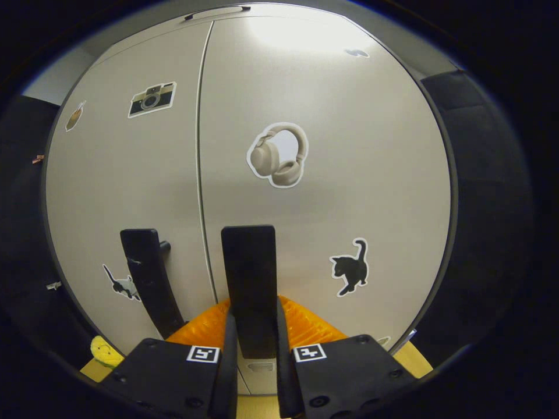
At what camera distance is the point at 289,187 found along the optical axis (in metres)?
0.128

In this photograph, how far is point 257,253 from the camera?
0.313ft

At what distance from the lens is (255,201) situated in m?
0.127

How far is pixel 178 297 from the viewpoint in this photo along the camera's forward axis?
0.130 m

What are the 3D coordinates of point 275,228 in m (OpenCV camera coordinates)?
(-0.002, 0.015, 0.130)

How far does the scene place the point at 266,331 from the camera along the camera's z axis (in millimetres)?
100

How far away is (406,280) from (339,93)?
0.209 meters

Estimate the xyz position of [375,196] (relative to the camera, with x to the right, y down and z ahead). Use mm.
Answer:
(77, -12, 134)

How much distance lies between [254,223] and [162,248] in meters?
0.073

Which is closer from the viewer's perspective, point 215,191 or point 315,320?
point 315,320

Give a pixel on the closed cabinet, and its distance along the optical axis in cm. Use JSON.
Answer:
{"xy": [322, 192], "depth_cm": 13.0}

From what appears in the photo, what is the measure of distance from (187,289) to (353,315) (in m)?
0.158

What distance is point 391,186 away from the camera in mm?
135

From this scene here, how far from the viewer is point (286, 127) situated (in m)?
0.123

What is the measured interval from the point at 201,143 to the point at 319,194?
0.095 m

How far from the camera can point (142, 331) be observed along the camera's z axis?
13.5cm

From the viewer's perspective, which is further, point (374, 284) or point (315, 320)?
point (374, 284)

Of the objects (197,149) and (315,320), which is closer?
(315,320)
